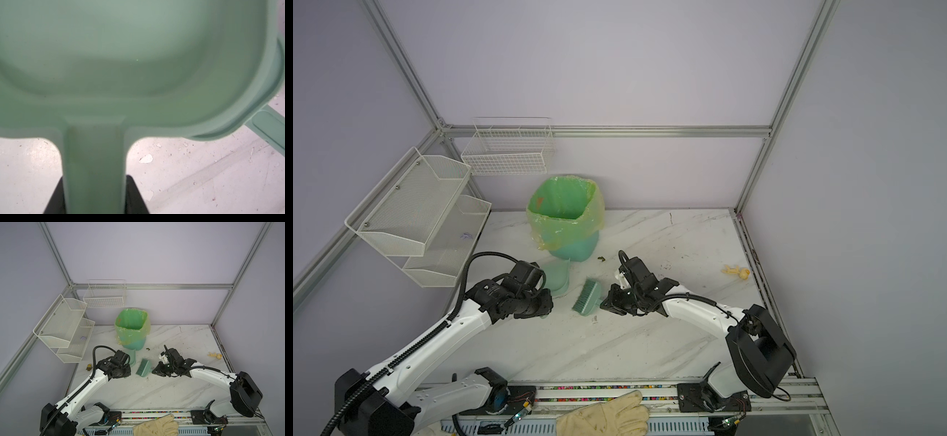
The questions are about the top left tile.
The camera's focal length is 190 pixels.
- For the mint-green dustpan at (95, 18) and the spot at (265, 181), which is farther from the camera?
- the spot at (265, 181)
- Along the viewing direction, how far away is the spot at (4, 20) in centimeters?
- 7.8 cm
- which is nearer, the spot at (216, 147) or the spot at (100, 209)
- the spot at (100, 209)
